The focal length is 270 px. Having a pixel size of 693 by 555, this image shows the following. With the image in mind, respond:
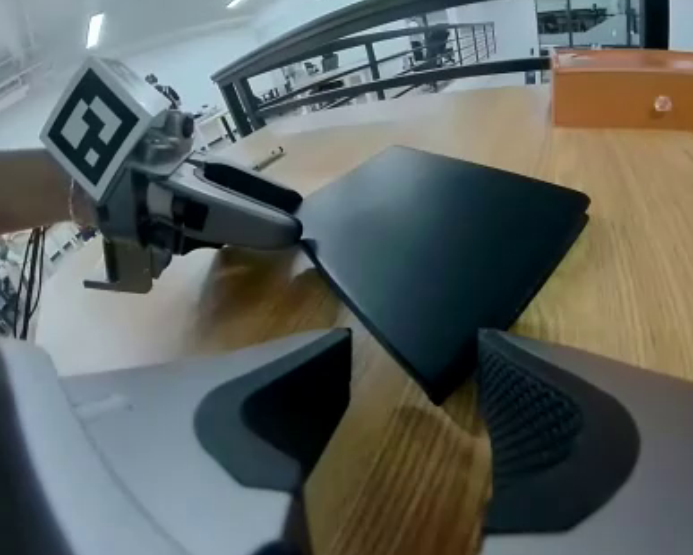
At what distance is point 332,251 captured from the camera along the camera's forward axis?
0.18 meters

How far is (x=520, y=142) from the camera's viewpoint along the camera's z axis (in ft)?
0.72

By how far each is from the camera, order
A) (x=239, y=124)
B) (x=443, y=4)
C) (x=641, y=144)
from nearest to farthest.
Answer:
(x=641, y=144) < (x=443, y=4) < (x=239, y=124)

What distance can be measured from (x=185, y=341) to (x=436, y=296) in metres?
0.18

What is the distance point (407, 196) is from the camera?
18.7cm

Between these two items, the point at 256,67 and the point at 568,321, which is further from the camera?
the point at 256,67

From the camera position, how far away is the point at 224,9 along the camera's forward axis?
4092 mm

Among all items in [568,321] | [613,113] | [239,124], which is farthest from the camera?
[239,124]

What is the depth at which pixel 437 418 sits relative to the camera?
10.7 cm

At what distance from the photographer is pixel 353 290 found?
149mm

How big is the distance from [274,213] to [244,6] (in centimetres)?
721.7

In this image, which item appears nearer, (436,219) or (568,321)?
(568,321)

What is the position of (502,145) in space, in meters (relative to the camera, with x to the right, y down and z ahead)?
(0.161, -0.133, 0.227)

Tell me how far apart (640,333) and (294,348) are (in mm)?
142

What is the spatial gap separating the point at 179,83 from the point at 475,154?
22.222ft

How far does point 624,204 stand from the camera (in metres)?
0.12

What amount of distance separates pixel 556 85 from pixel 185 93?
6.80m

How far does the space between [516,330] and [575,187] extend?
13.4 cm

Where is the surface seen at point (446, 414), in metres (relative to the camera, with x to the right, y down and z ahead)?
(0.038, 0.058, 0.107)

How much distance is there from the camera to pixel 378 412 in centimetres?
12.0

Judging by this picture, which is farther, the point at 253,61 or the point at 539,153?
the point at 253,61

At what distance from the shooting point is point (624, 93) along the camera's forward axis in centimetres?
13.8

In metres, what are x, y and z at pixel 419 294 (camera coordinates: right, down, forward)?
(0.035, 0.009, 0.129)
